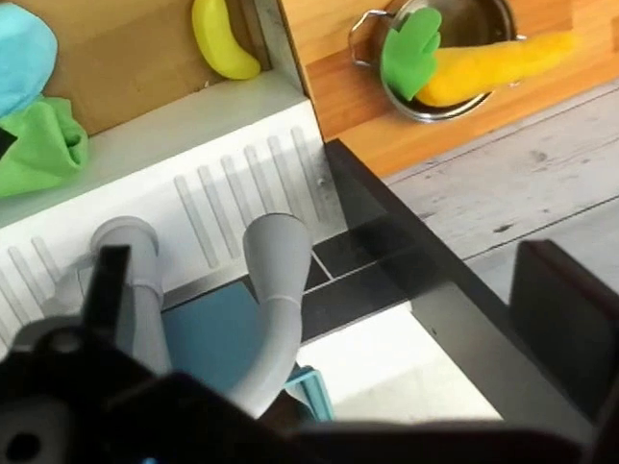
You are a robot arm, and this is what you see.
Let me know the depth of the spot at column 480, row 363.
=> It's roughly 402 millimetres from the lens.
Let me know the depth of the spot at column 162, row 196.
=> It's roughly 500 millimetres from the lens.
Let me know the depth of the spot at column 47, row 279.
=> It's roughly 498 millimetres from the lens.
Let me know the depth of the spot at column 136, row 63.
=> It's roughly 545 millimetres from the lens.
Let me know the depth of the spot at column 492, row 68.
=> It's roughly 481 millimetres from the lens.
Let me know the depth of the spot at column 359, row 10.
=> It's roughly 483 millimetres from the lens.
